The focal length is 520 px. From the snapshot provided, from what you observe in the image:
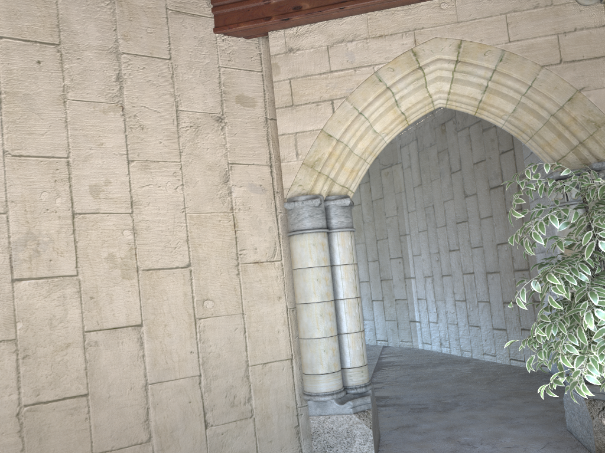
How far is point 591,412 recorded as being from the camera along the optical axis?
122 inches

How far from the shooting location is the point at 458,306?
7011mm

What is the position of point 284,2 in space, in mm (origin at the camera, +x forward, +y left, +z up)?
(3471, 120, 1653)

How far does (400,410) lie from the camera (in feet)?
15.0

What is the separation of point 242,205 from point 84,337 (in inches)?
50.5

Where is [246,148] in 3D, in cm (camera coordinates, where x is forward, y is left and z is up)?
(359, 38, 70)

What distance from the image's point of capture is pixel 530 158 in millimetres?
5381

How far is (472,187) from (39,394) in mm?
5368

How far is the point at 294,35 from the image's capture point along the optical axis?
3.57 metres

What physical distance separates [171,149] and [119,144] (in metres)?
0.32

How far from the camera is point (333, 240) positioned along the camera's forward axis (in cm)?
356

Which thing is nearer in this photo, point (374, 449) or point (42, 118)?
point (42, 118)

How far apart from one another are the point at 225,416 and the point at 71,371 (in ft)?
3.19

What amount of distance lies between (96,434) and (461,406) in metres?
3.00

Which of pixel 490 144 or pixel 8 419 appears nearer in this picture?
pixel 8 419

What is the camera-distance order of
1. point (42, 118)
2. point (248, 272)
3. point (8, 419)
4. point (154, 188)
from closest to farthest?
point (8, 419) < point (42, 118) < point (154, 188) < point (248, 272)

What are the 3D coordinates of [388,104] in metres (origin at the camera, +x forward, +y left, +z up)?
(3.50, -0.57, 0.98)

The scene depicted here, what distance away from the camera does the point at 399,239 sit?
8373 millimetres

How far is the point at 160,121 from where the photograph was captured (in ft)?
10.8

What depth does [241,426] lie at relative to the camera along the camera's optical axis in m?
3.37

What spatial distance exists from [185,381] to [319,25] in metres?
2.50

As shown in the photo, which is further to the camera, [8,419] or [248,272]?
[248,272]

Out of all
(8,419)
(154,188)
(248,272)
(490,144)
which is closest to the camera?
(8,419)
